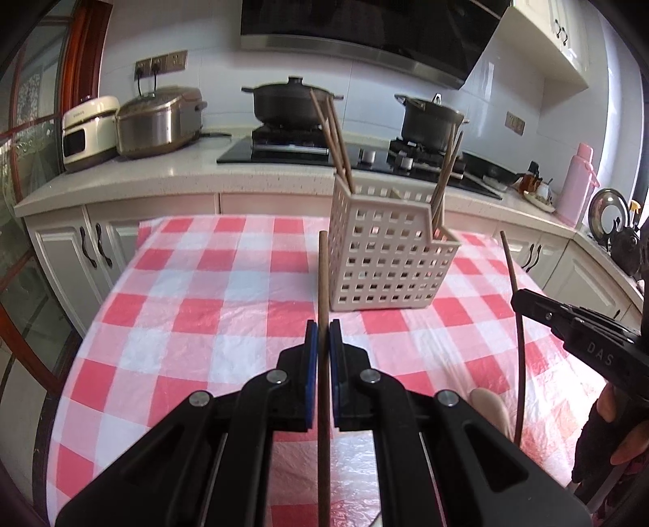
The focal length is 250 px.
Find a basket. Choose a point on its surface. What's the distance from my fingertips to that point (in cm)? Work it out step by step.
Where the fingertips would meet: at (322, 332), depth ≈ 13.1 cm
Basket: at (388, 258), depth ≈ 26.1 cm
Ahead = object depth - fingertip depth = 26.1 - 13.1 = 13.0 cm
Right of the fingertips ≈ 7.0 cm
Down from the fingertips ≈ -4.3 cm
Total distance = √(ahead² + right² + down²) = √(13.0² + 7.0² + (-4.3)²) = 15.4 cm
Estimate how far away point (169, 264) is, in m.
0.335
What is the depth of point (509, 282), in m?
0.411
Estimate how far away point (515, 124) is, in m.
0.927
